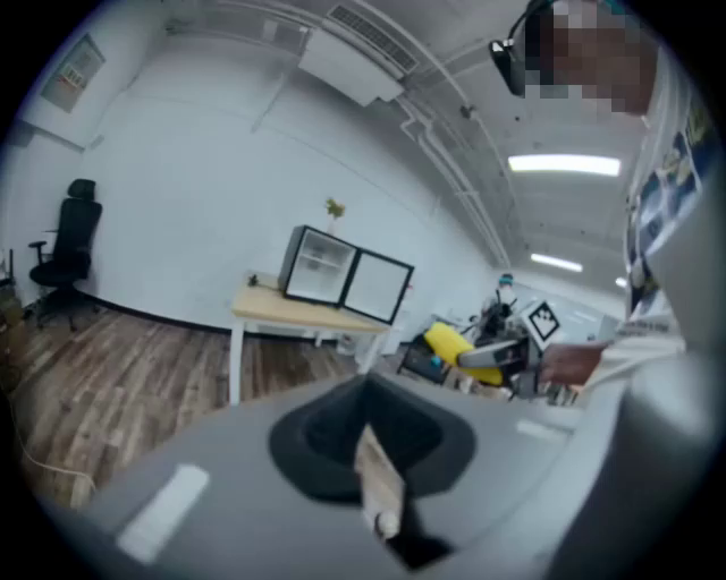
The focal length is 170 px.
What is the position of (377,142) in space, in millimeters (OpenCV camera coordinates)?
(164, -1934, 1822)

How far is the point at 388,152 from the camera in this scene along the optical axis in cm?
195.7

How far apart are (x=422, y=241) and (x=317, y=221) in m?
1.817

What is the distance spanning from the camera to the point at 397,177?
7.060 ft

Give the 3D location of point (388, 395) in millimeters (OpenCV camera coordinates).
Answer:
(13, 58, 84)

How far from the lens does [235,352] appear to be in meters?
0.686

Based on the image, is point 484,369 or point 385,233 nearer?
point 484,369

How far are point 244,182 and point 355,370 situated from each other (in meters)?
2.207

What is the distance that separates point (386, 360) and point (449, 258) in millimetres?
2487

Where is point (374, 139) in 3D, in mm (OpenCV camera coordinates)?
(134, -1948, 1794)

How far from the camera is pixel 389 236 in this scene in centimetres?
231.8

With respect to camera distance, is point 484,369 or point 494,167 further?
point 494,167

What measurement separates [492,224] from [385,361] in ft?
11.458

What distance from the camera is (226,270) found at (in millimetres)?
1316

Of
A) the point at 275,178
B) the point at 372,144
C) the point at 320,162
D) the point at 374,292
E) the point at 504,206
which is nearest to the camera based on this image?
the point at 374,292

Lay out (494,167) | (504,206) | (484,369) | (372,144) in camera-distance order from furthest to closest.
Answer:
1. (504,206)
2. (494,167)
3. (372,144)
4. (484,369)

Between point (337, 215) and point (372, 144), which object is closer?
point (337, 215)

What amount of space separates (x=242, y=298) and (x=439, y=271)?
3.279 meters

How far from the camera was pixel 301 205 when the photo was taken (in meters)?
1.570

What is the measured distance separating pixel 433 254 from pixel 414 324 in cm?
137.5

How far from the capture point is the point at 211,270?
123.6 cm

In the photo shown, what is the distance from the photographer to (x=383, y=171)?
200.7 centimetres

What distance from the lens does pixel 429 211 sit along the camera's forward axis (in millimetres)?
2696
